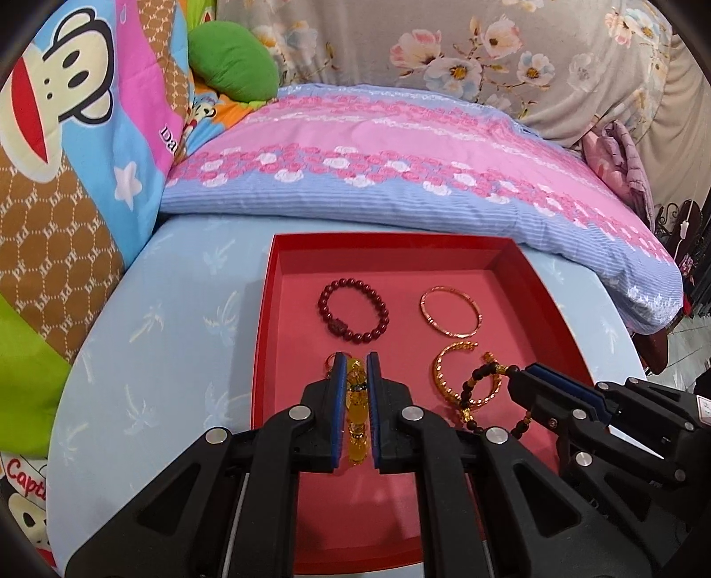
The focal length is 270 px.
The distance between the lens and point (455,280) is 0.269 metres.
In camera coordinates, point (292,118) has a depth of 0.517 metres.
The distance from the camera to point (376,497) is 0.138 metres.
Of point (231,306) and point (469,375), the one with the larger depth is point (231,306).
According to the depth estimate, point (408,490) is 0.141 metres from the camera.
